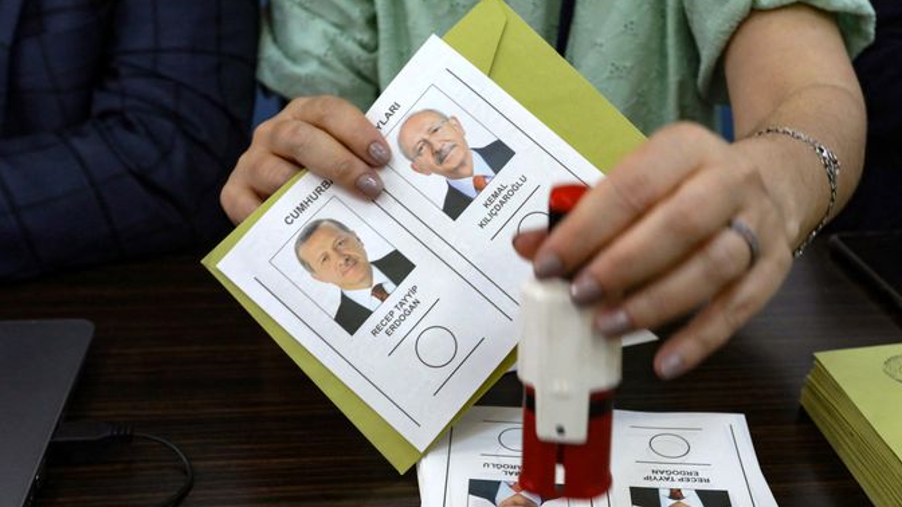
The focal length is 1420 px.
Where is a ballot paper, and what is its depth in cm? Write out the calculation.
Location: (415, 246)
Endpoints: (342, 378), (499, 89)
Size in pixels = √((499 - 342)² + (378 - 89)²) = 329 px
Physical size ≈ 16.0 cm
Distance from the camera = focal length × physical size / size in pixels = 1420 × 16.0 / 329 = 69.1 cm
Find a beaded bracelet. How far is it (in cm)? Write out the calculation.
Location: (828, 169)
Endpoints: (800, 132), (823, 227)
Size in pixels = √((823 - 800)² + (227 - 132)²) = 98 px
Physical size ≈ 4.9 cm
Distance from the camera = focal length × physical size / size in pixels = 1420 × 4.9 / 98 = 71.0 cm
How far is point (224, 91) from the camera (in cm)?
97.7
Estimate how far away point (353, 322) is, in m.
0.686
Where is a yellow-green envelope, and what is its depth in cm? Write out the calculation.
Location: (545, 102)
Endpoints: (320, 388), (557, 58)
Size in pixels = √((557 - 320)² + (388 - 58)²) = 406 px
Physical size ≈ 20.1 cm
Distance from the camera = focal length × physical size / size in pixels = 1420 × 20.1 / 406 = 70.3 cm
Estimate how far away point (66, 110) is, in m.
0.991
